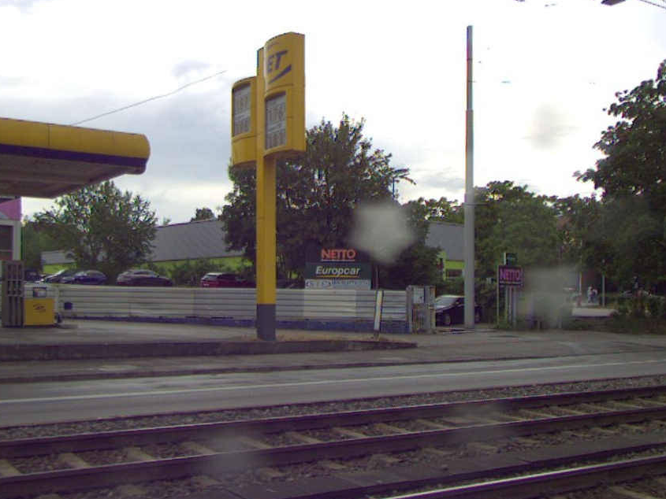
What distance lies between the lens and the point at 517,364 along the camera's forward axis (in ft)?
62.8

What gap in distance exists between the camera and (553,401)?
38.5 feet

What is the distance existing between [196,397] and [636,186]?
3637 centimetres

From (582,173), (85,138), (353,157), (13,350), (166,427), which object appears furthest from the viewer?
(353,157)

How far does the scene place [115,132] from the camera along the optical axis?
21.0 metres

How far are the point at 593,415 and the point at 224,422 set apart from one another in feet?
14.7

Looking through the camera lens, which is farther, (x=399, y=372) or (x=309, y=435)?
(x=399, y=372)

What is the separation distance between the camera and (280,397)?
477 inches

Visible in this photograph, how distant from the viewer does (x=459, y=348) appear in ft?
77.6

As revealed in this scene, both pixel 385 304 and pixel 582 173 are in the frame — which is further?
pixel 582 173

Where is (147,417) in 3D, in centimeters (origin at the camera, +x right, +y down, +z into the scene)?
(-222, 193, 901)

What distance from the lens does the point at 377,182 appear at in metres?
49.8

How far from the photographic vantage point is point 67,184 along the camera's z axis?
25.8 metres

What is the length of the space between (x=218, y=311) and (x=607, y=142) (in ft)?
70.7

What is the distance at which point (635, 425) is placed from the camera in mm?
9888

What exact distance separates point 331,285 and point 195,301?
5377 millimetres

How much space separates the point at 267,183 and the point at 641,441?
1451cm

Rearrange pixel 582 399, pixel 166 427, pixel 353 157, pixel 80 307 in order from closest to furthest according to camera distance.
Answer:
pixel 166 427, pixel 582 399, pixel 80 307, pixel 353 157

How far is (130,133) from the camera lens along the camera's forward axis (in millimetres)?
21279

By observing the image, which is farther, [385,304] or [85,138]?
[385,304]

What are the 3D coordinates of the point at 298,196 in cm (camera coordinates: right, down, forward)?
(-234, -328, 5036)

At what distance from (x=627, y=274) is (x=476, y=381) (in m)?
28.3

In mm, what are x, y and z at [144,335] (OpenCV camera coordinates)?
(-5281, 2322, 21204)
